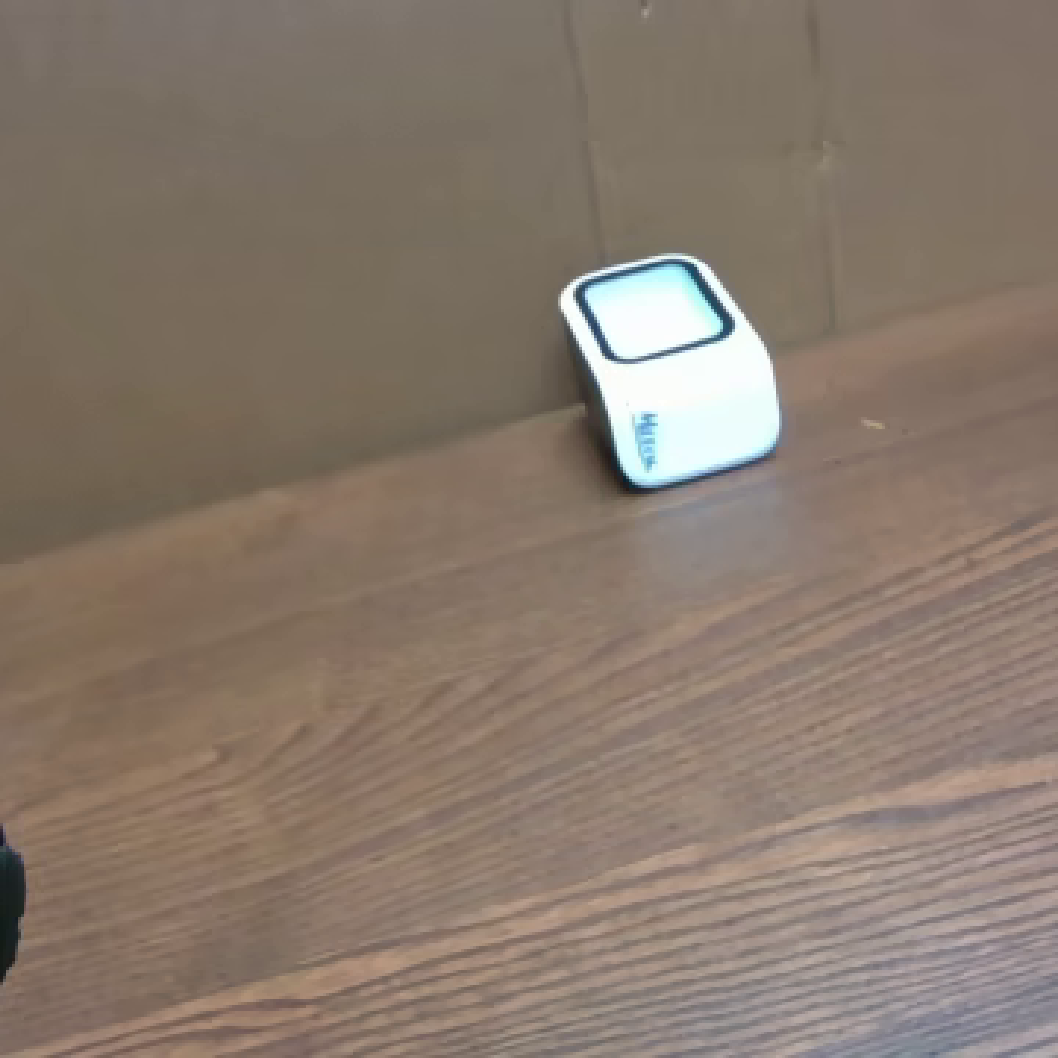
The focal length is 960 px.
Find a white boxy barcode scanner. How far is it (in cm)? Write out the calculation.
Position in the image: (674, 354)
Endpoints: (589, 389), (762, 344)
Span in the image = √((762 - 589)² + (389 - 344)²) = 179 px
Physical span ≈ 9.2 cm
Distance = focal length · physical span / span in the image = 960 · 9.2 / 179 = 49.3 cm
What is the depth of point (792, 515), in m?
0.46
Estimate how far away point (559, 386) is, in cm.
63.0
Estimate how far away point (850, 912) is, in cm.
27.4
